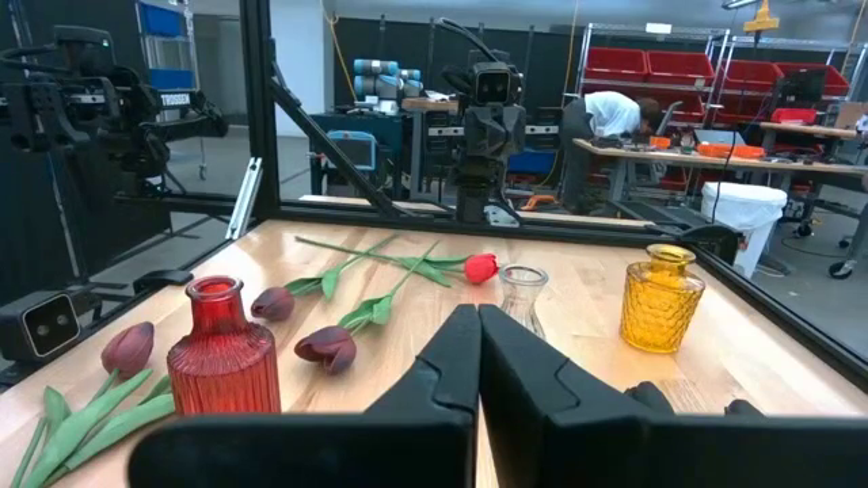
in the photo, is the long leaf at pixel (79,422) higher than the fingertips No.
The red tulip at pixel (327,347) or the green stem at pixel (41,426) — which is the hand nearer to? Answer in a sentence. Of the green stem at pixel (41,426) and the red tulip at pixel (327,347), the fingertips are closer to the red tulip.
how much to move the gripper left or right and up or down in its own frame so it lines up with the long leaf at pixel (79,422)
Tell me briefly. The gripper should go 24.8 cm left and 15.5 cm down.
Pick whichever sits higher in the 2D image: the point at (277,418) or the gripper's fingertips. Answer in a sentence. In the 2D image, the gripper's fingertips appear higher than the point at (277,418).
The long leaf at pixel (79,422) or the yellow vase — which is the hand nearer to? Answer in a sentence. Of the yellow vase and the long leaf at pixel (79,422), the fingertips are closer to the long leaf.
